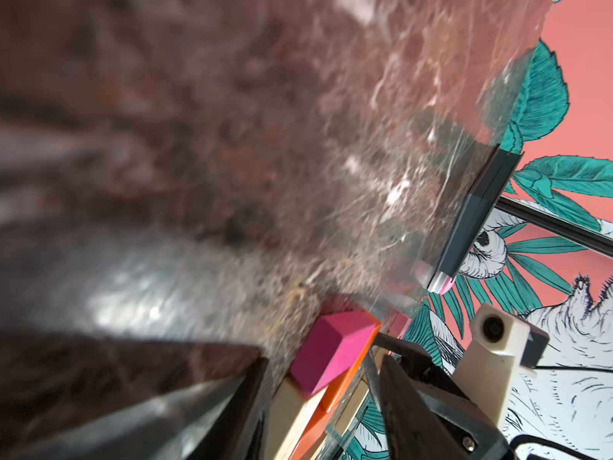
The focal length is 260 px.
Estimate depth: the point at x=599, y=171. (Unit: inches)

17.6 inches

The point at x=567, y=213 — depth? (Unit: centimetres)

63.2 centimetres

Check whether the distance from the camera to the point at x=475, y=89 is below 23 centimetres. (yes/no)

yes

